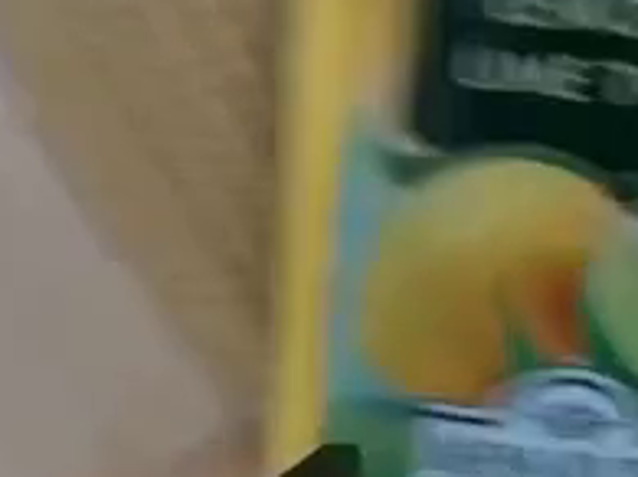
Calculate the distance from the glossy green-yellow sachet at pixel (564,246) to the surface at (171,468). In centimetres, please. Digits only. 5.8
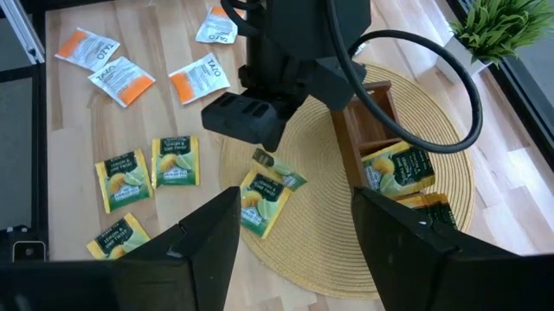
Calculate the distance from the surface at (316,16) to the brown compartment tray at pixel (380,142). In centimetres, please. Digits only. 24.9
